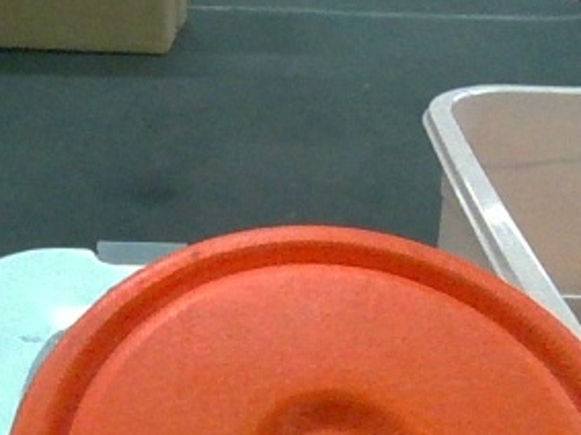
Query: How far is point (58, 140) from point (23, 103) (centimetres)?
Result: My estimate is 14 centimetres.
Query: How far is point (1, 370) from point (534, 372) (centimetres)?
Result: My estimate is 44 centimetres.
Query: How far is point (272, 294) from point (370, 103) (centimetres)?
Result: My estimate is 99 centimetres.
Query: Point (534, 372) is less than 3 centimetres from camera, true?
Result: No.
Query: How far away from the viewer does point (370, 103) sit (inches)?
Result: It's about 41 inches away.
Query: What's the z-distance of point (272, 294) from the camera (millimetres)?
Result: Somewhere near 67 millimetres.
